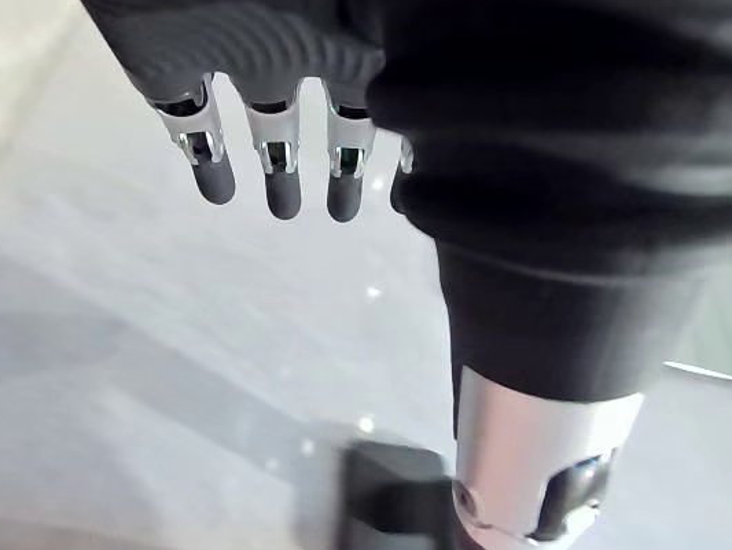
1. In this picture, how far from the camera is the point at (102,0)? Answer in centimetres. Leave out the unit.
6.5
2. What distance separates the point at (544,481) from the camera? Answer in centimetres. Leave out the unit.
7.7
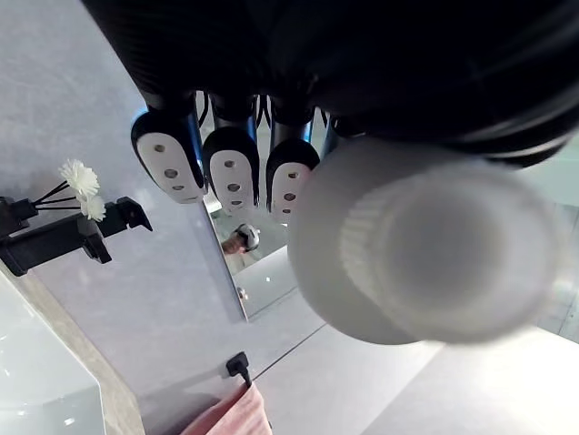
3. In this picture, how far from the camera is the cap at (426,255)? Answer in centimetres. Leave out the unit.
6.1
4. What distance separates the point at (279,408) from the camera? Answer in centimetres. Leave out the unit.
94.2
